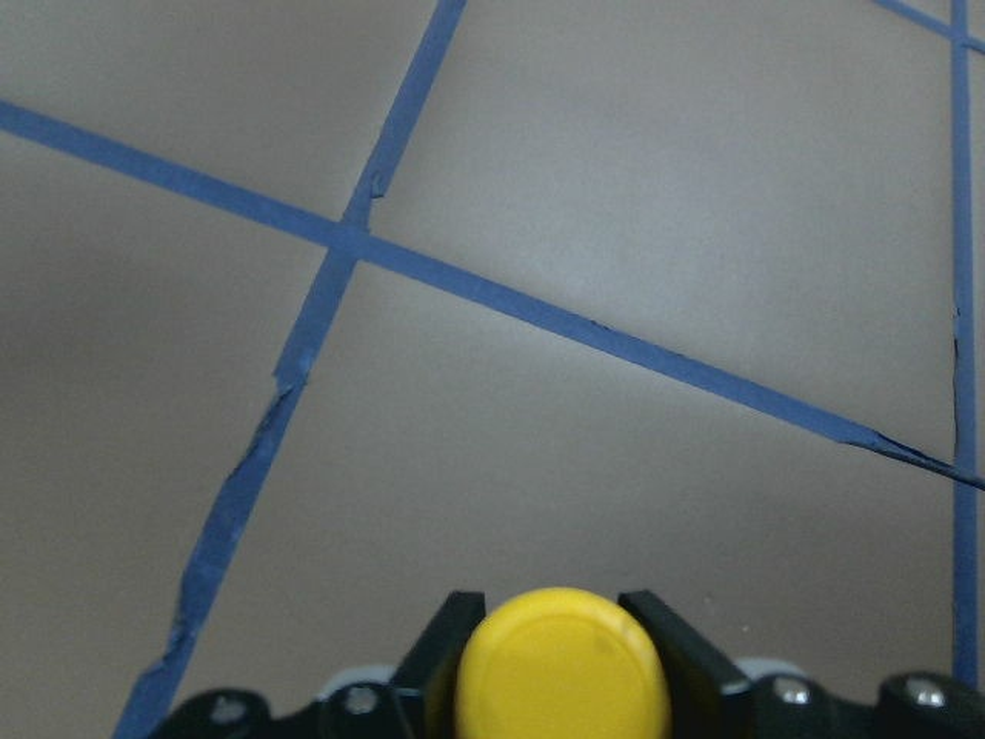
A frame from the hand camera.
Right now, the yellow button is 0.044 m from the gripper tips.
